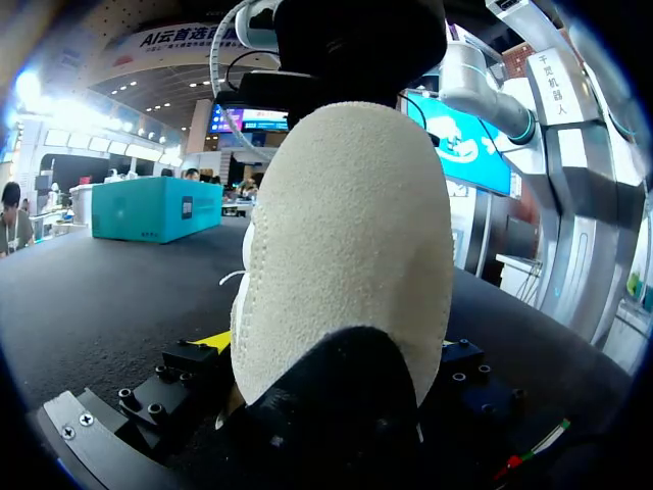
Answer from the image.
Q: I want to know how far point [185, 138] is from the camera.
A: About 203.6 in
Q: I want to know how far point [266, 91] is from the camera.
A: About 3.5 in
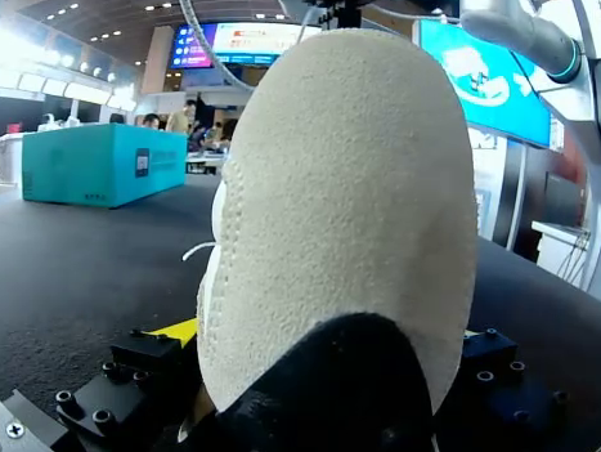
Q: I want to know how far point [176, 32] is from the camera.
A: About 207.6 in
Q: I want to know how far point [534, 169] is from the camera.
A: About 53.8 in
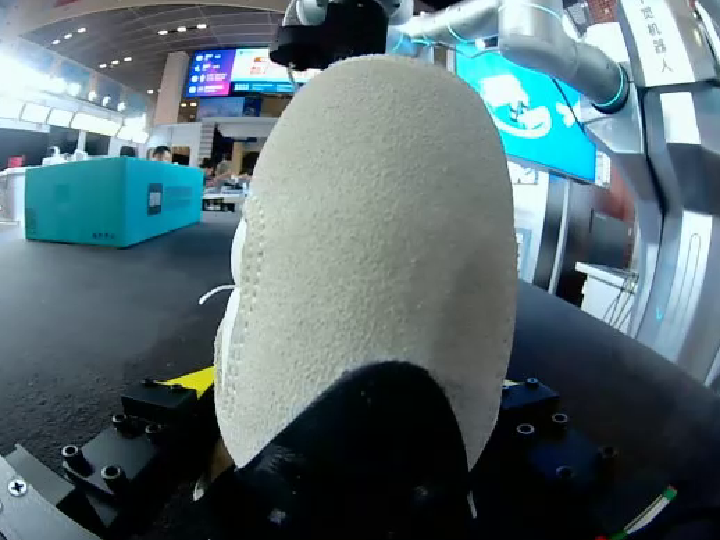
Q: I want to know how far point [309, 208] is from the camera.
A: About 2.0 in
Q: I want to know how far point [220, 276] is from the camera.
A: About 11.6 in
